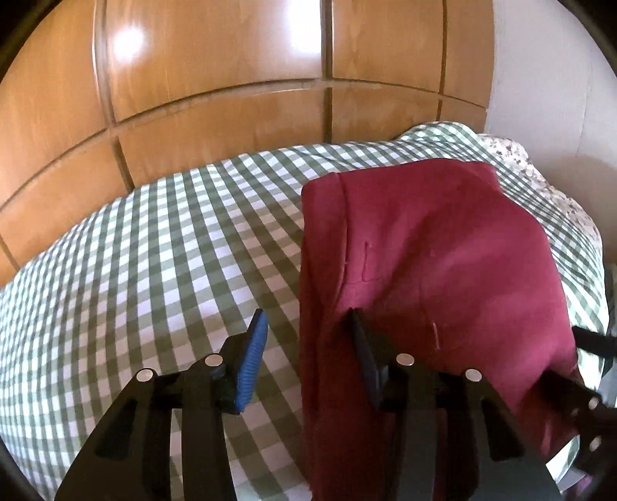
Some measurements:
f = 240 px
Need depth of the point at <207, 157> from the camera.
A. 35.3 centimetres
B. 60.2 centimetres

A

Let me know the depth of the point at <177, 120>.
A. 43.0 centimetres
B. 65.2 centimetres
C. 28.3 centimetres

C

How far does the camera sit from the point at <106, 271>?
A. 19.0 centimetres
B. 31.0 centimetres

A

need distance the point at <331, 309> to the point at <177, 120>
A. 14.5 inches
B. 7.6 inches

A

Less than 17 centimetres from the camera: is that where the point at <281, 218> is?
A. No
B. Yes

A

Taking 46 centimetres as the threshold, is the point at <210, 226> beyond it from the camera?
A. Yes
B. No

B

